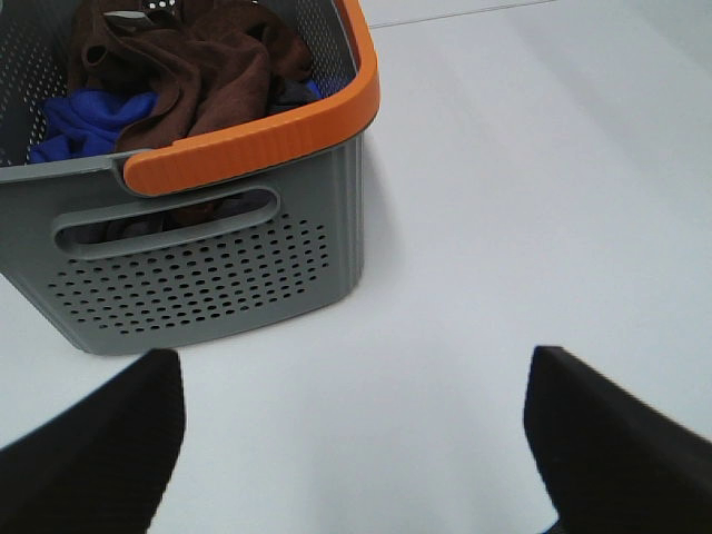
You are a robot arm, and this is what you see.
**Compute the depth of the towel at pixel column 200, row 67 in camera coordinates. Write "NOT_FOUND" for anything that's not in the picture.**
approx. 47.6 centimetres

**Where in the image can you see the grey basket? Write "NOT_FOUND" for anything that's not in the picture.**
column 223, row 277

**Say how far the blue cloth at pixel column 89, row 122 is from point column 313, row 375. Write "NOT_FOUND" for anything that's not in the picture.**
approx. 27.4 centimetres

